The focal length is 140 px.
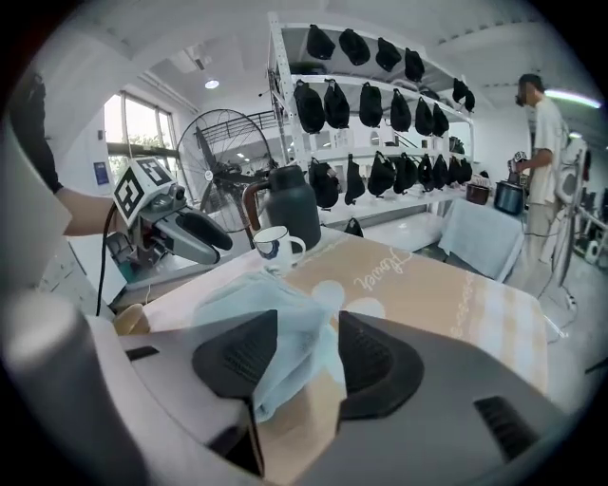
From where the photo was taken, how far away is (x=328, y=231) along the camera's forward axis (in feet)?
1.550

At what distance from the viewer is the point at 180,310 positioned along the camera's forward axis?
245mm

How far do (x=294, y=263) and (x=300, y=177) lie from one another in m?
0.210

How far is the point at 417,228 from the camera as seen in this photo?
4.858 feet

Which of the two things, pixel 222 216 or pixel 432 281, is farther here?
pixel 222 216

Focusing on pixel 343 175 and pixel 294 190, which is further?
pixel 343 175

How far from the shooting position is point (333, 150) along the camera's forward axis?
2.265 ft

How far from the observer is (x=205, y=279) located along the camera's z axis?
348 mm

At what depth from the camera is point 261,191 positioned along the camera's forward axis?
0.343 metres

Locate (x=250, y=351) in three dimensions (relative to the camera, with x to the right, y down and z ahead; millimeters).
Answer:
(-35, 68, 72)

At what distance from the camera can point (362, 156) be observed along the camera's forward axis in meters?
0.727

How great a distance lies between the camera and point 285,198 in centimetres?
32.3

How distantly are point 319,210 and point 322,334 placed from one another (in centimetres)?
72.1

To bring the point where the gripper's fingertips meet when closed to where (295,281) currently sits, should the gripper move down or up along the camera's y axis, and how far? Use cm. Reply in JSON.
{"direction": "down", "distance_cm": 3.2}

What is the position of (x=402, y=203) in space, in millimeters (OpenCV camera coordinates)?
(687, -273, 907)

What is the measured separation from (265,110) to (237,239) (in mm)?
6123

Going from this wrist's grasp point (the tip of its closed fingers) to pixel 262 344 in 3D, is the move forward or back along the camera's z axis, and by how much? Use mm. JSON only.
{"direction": "back", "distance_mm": 22}

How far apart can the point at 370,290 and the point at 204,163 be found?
1.050 metres

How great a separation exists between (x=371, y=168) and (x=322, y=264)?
2.478 feet

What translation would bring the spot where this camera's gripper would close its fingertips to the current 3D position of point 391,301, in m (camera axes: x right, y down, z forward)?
(0.147, 0.046, 0.100)

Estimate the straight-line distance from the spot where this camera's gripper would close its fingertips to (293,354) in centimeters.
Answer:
10.0

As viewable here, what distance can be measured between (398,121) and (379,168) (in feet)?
1.185

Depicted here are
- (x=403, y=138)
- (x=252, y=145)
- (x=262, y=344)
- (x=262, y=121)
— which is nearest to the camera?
(x=262, y=344)

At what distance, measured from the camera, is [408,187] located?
2.666ft

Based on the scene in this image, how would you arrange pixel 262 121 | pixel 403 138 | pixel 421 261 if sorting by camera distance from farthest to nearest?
pixel 262 121
pixel 403 138
pixel 421 261

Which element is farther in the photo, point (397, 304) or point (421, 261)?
point (421, 261)

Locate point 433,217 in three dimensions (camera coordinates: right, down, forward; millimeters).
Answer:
(1787, -332, 1623)
